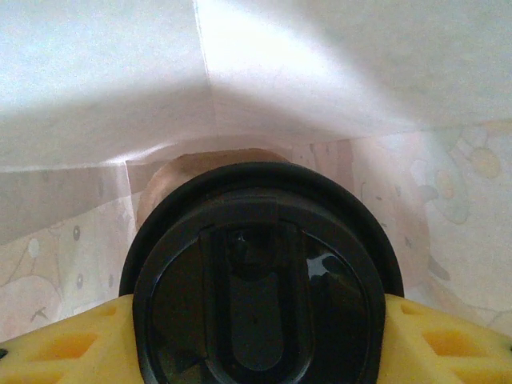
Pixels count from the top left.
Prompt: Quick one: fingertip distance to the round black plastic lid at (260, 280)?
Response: 0.017 metres.

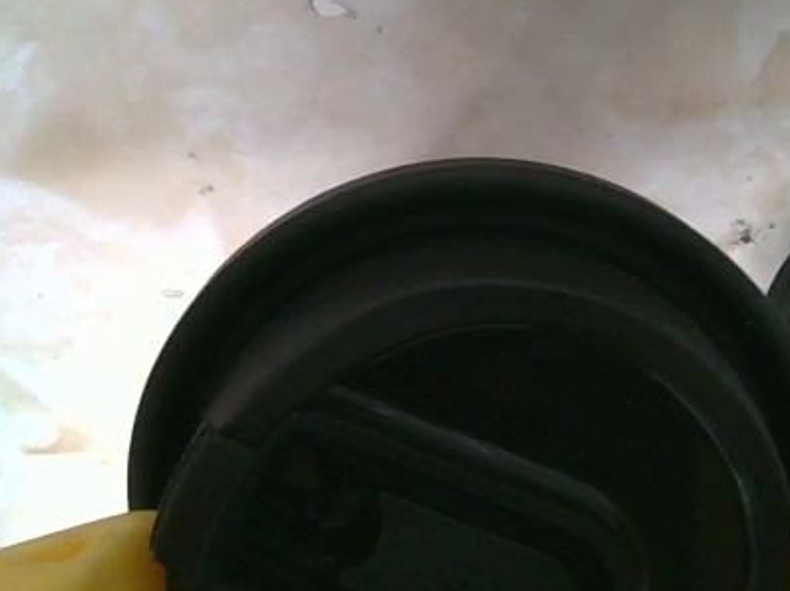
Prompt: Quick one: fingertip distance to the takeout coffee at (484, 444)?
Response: 0.018 metres.

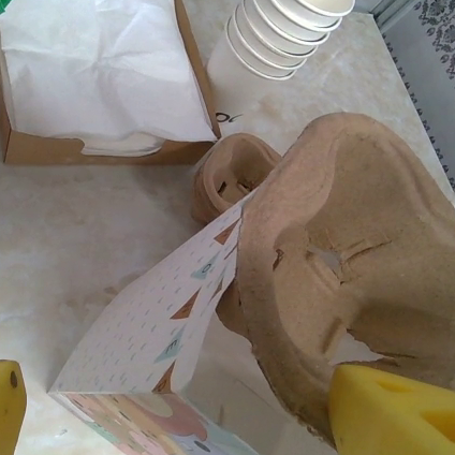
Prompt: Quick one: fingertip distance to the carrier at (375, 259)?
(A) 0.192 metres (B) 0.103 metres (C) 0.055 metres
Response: B

